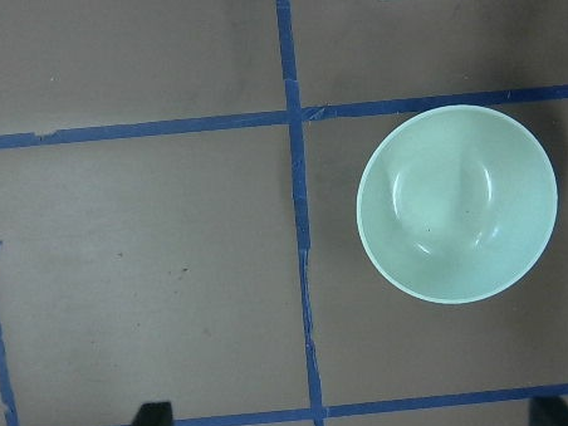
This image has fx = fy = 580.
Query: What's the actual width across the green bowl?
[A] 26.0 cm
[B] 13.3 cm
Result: B
